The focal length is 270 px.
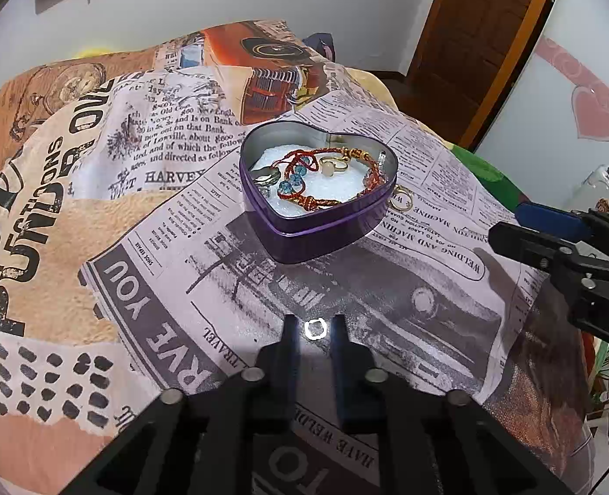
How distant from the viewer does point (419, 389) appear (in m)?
0.10

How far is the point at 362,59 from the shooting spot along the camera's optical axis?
1.51m

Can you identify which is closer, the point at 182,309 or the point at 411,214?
the point at 182,309

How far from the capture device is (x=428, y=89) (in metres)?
1.57

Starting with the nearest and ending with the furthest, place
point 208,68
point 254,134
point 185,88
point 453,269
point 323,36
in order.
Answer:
1. point 453,269
2. point 254,134
3. point 185,88
4. point 208,68
5. point 323,36

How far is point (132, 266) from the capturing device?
0.14 metres

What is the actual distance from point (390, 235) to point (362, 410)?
11.8 cm

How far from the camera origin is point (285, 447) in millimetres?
86

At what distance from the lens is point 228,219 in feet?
0.53

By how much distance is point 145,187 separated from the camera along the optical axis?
0.542ft

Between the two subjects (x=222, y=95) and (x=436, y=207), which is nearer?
(x=436, y=207)

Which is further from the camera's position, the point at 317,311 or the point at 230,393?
the point at 317,311

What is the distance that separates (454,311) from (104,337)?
0.19 metres

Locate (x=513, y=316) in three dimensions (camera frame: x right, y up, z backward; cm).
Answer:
(12.4, -4.0, -12.0)

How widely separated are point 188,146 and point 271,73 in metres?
0.15

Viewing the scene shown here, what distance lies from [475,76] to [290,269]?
1874 millimetres

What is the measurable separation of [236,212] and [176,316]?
0.248 feet

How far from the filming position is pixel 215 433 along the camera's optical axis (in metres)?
0.05

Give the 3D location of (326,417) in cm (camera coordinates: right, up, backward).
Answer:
(0.8, -7.0, -9.4)

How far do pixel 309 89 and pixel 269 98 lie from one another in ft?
0.22

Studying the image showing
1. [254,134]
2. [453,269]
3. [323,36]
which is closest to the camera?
[453,269]

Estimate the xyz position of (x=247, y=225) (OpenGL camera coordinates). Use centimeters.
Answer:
(-3.5, 1.3, -16.0)

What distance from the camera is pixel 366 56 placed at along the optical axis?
4.939 ft
